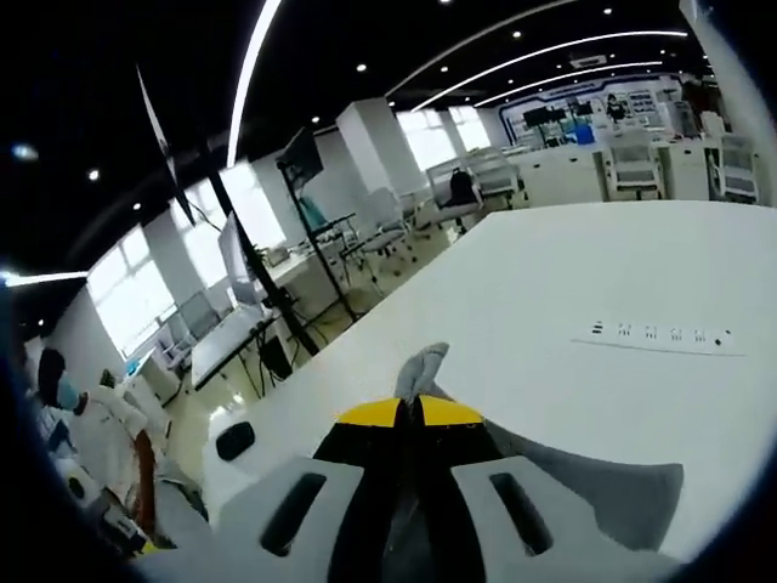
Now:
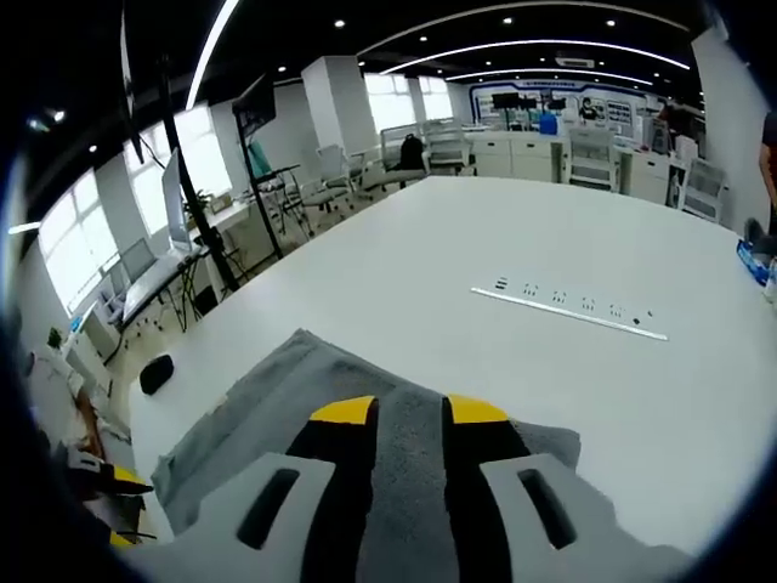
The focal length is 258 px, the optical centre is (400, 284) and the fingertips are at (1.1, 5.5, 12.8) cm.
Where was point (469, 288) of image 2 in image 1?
[567, 338]
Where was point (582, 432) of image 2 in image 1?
[685, 464]
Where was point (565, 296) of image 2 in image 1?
[656, 331]
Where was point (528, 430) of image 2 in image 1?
[649, 472]
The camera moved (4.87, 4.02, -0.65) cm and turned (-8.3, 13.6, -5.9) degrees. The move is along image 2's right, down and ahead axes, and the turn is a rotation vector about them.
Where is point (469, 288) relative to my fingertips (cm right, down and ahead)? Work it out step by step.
Same point in image 1: (567, 338)
Lens distortion: too large to triangulate
Estimated depth: about 35.3 cm
Right of the camera: about 9.7 cm
Down from the camera: about 0.5 cm
Offset = (right, down, depth) - fingertips = (9.7, 0.5, 35.3) - (1.1, 5.5, 12.8) = (8.6, -5.0, 22.5) cm
Would the fingertips close on that exact spot? no
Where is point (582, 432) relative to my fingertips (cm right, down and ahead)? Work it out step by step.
Same point in image 1: (685, 464)
Lens distortion: too large to triangulate
Estimated depth: about 15.4 cm
Right of the camera: about 15.9 cm
Down from the camera: about 13.0 cm
Offset = (right, down, depth) - fingertips = (15.9, 13.0, 15.4) - (1.1, 5.5, 12.8) = (14.8, 7.5, 2.6) cm
Would the fingertips close on that exact spot? no
